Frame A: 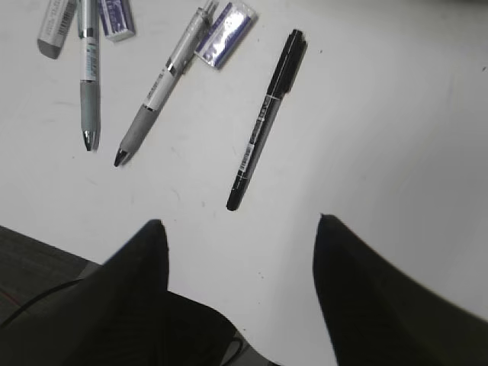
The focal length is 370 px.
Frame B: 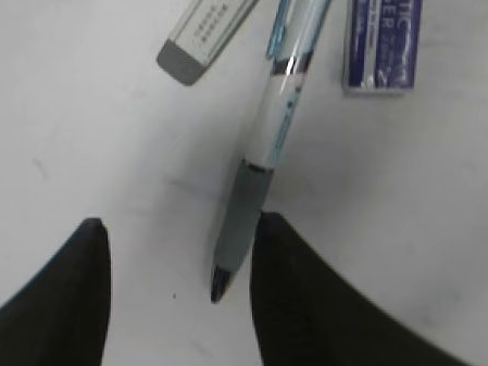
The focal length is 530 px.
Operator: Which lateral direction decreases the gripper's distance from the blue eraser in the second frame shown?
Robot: right
